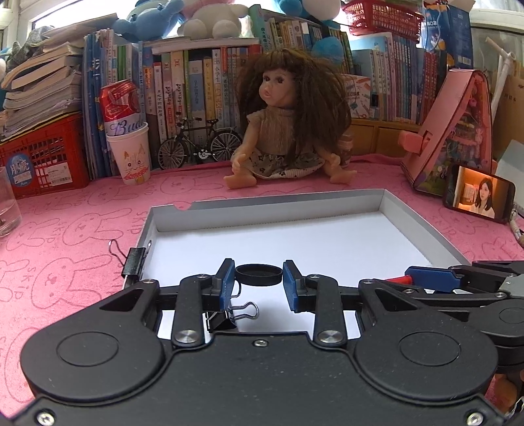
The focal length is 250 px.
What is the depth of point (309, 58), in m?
0.318
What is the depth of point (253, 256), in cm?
23.5
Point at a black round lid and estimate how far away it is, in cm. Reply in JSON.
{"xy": [258, 275], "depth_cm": 16.3}
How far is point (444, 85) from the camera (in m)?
0.330
